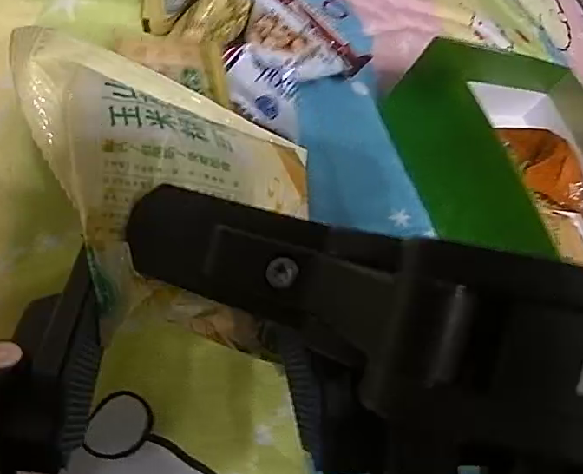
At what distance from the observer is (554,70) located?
40.0 cm

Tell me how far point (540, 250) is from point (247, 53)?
0.608 ft

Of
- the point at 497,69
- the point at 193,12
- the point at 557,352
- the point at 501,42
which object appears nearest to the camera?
the point at 557,352

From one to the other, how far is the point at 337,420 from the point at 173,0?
25.2cm

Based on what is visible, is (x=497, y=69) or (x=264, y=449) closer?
(x=264, y=449)

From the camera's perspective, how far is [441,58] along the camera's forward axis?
0.30 meters

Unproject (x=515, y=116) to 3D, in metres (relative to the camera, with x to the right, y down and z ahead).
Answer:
(0.208, -0.099, 0.449)

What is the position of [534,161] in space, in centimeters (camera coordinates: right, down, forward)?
(17.8, -4.5, 35.7)

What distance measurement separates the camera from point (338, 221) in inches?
11.29

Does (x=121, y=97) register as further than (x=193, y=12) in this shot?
No

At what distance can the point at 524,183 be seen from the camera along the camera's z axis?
0.26 m

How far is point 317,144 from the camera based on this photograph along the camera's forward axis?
0.31 metres

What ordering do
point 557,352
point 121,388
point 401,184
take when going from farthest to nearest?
point 401,184 > point 121,388 > point 557,352

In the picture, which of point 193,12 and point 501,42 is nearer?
point 193,12

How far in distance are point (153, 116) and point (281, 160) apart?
0.03 meters

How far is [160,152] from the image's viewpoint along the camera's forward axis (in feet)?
0.35

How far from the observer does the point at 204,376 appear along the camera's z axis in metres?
0.21

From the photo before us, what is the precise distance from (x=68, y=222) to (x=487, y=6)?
558 millimetres

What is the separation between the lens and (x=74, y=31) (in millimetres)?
248

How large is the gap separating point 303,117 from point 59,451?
0.27m

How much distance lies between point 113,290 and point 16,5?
0.718 feet

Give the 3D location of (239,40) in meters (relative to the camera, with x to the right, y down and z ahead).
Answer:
(-0.027, -0.103, 0.267)

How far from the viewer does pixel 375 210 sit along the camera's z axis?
1.005ft
